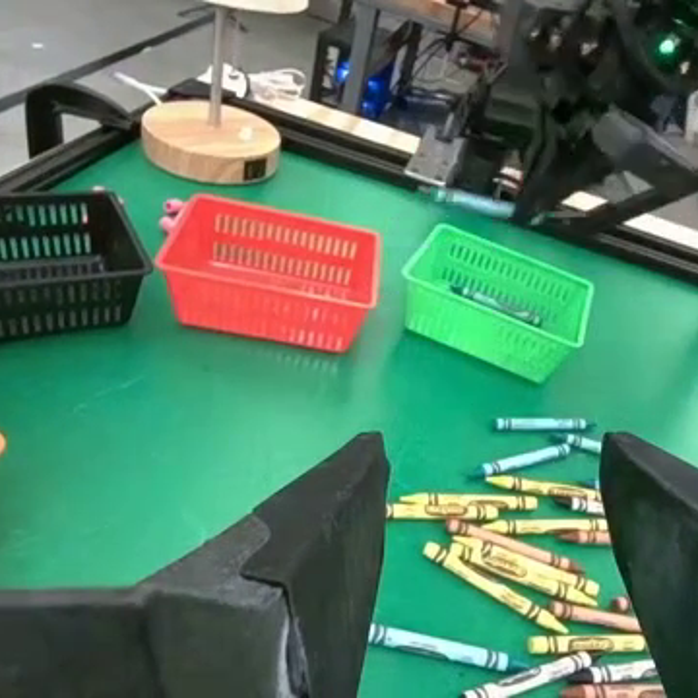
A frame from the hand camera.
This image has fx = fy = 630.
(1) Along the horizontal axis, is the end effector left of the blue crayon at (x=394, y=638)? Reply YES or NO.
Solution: NO
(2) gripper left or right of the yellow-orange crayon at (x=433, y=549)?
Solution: right
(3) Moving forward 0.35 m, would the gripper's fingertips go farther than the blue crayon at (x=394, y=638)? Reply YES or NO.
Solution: YES
